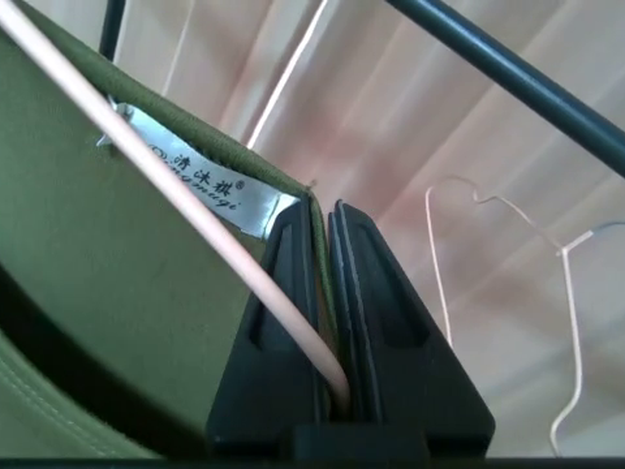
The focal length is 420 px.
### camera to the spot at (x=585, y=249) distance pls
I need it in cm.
53.9

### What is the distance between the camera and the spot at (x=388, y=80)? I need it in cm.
58.3

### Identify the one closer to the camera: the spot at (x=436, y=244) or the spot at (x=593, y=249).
spot at (x=593, y=249)

